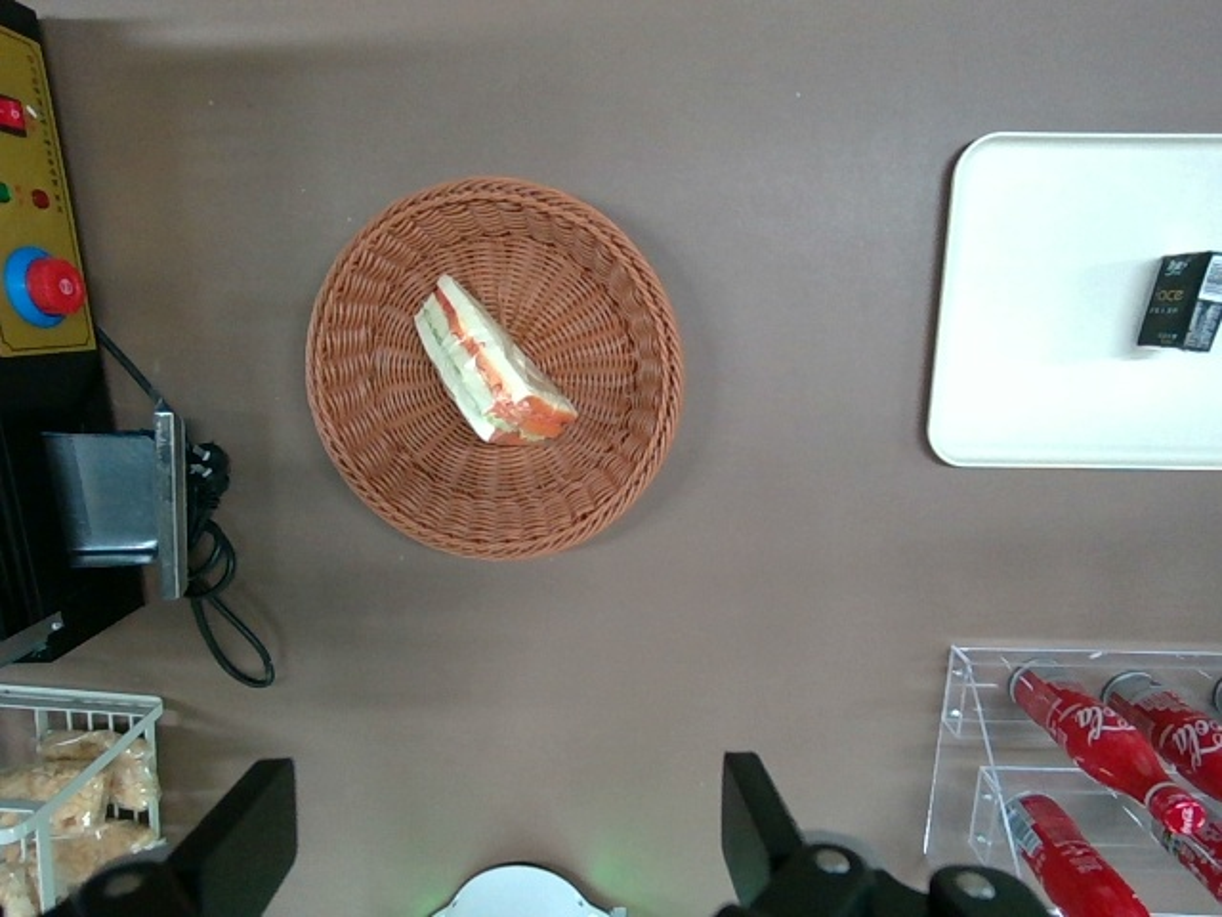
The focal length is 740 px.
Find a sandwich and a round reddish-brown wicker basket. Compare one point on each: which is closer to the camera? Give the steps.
Sandwich: at (489, 363), depth ≈ 51.6 cm
Round reddish-brown wicker basket: at (611, 402), depth ≈ 61.8 cm
Comparison: 51.6 < 61.8
Closer to the camera: sandwich
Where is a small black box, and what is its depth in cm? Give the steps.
Pixel: (1182, 302)
Edge pixels: (1177, 348), (1187, 255)
Apparent span = √((1187 − 1177)² + (348 − 255)²) = 94 px
Real span ≈ 7.3 cm
Depth = focal length × real span ÷ apparent span = 740 × 7.3 ÷ 94 = 57.5 cm
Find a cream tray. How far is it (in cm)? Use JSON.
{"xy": [1051, 306], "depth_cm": 60.3}
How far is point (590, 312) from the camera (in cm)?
60.1
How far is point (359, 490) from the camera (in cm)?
59.6
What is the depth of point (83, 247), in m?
0.612
